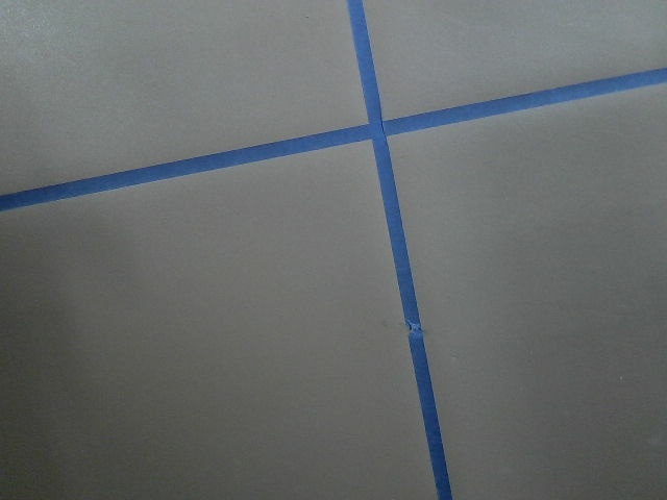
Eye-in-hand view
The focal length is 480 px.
### If I'm looking through this camera, how far away is the spot at pixel [563, 323]?
13.0in

### What distance separates the spot at pixel [169, 134] from the camera?
12.6in

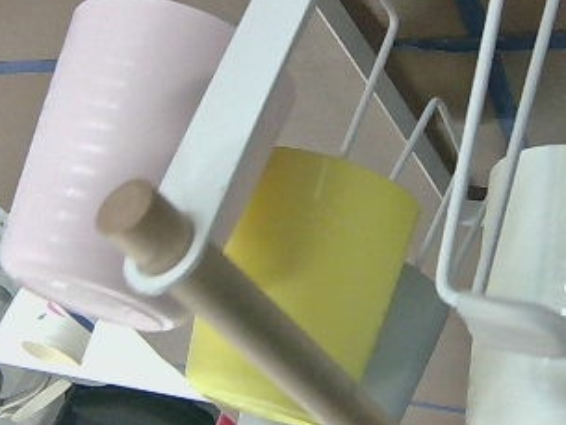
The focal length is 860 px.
### If I'm looking through this camera, how far away is the spot at pixel [303, 223]?
11.3in

### What distance separates the spot at pixel [307, 383] from the camera?
8.2in

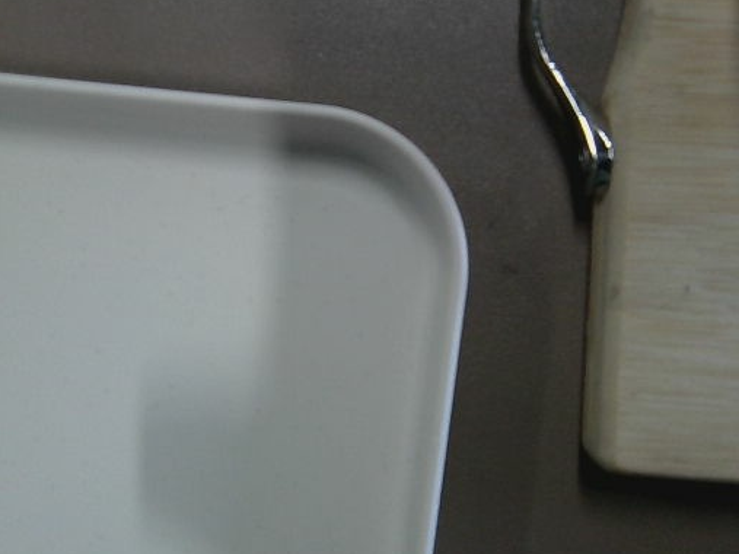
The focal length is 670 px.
### If I'm looking through this camera, how far away is the spot at pixel [263, 222]?
6.1in

### What distance separates the spot at pixel [410, 298] from the camera?
6.1in

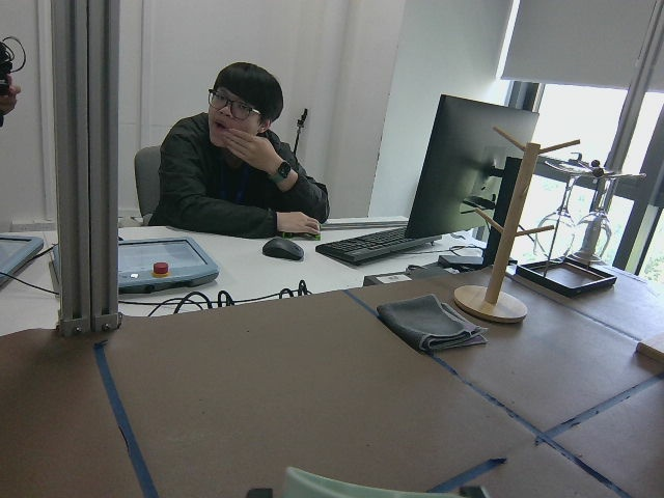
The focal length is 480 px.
### If I'm looking through this camera, how far away is the spot at pixel [374, 137]?
92.3in

### What distance separates the spot at pixel [369, 220] from the camera?
64.6in

